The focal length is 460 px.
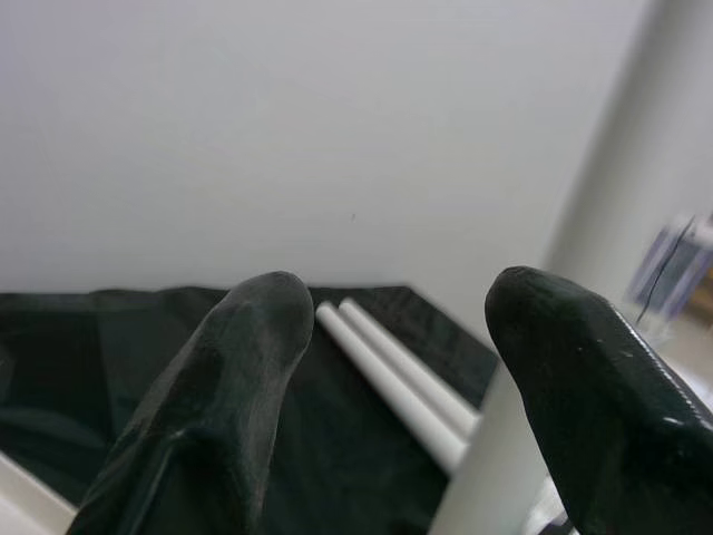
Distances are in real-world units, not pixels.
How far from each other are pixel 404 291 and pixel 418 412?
0.37 metres

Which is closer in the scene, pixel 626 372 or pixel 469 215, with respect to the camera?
pixel 626 372

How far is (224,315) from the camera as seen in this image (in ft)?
0.25

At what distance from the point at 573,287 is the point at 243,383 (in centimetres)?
6.0

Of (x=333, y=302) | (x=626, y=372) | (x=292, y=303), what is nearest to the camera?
(x=626, y=372)

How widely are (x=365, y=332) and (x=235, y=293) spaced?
0.58 metres

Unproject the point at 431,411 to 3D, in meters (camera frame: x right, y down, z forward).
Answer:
(0.080, 0.167, 0.519)

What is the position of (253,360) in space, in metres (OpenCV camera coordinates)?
(-0.016, 0.014, 0.069)

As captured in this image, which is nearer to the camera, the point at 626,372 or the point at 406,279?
the point at 626,372

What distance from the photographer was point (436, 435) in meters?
0.49

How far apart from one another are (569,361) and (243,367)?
49 mm

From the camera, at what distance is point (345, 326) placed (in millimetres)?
667

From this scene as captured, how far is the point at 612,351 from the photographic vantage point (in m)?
0.07

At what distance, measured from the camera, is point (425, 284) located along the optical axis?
900mm

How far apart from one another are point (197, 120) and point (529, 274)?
0.52 meters

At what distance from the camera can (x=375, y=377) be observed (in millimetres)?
569

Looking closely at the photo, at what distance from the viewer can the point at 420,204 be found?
0.81 meters

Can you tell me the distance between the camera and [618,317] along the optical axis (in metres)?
0.07

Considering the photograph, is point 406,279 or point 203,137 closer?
point 203,137

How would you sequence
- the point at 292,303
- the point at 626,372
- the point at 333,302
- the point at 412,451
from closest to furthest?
the point at 626,372, the point at 292,303, the point at 412,451, the point at 333,302

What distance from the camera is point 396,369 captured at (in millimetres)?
592

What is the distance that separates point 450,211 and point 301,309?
2.552 feet

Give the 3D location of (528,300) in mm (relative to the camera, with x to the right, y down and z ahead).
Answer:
(31, 6, 84)
